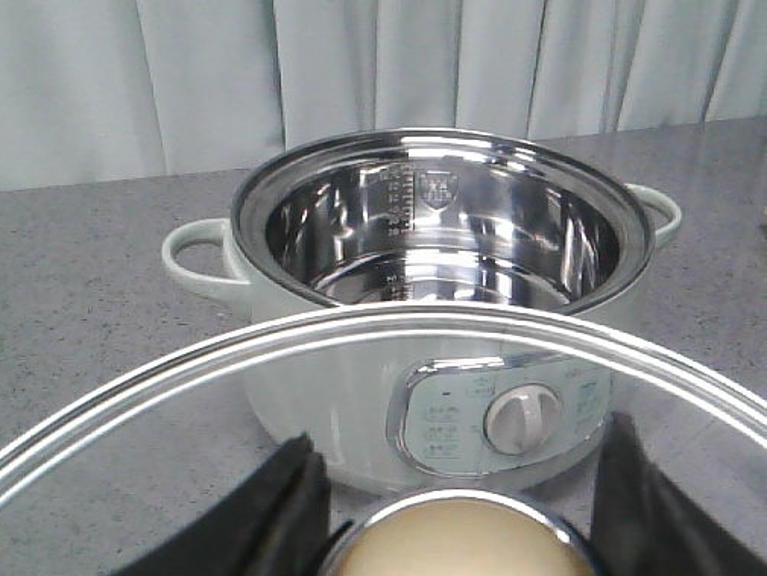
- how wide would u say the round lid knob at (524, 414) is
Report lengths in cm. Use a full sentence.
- The width of the round lid knob at (524, 414) is 4.0 cm.
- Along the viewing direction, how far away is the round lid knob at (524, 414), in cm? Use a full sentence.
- Seen from the camera, the round lid knob at (524, 414) lies at a depth of 35.3 cm.
